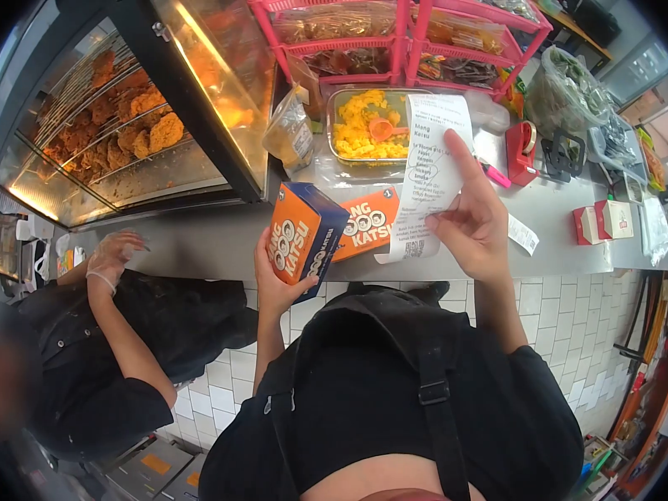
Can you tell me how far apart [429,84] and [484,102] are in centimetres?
15.0

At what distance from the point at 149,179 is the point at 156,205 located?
0.263 ft

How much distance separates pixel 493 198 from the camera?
174 millimetres

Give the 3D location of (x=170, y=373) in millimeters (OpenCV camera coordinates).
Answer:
(-423, 315, 508)

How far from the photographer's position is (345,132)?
564 mm

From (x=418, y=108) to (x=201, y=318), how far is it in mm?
679

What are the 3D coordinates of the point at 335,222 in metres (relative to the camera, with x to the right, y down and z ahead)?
(0.002, -0.041, 0.369)

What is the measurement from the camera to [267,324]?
0.397 m

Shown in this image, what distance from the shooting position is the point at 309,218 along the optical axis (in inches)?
13.96

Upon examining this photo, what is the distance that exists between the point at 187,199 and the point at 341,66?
49.7 centimetres

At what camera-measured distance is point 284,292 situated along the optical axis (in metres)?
0.392

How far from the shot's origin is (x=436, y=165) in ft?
0.612

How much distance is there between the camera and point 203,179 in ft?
1.603

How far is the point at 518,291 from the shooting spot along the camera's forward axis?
121.2 centimetres

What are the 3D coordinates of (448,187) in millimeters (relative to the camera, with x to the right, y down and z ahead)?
(95, -53, 195)

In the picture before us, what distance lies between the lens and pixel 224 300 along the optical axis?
79.0cm
